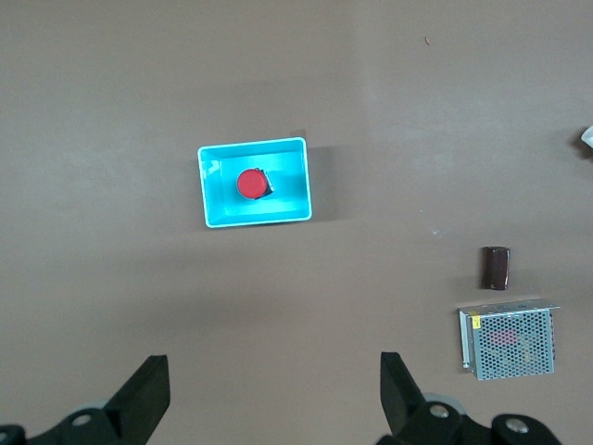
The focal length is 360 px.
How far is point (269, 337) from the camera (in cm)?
57.4
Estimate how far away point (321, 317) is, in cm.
56.6
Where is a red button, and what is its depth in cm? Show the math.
Pixel: (252, 183)
Edge pixels: (237, 184), (267, 184)
Apparent size = 267 - 237 = 30 px
Actual size ~ 3.7 cm
Depth = focal length * actual size / apparent size = 360 * 3.7 / 30 = 44.4 cm
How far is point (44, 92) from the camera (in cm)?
54.9
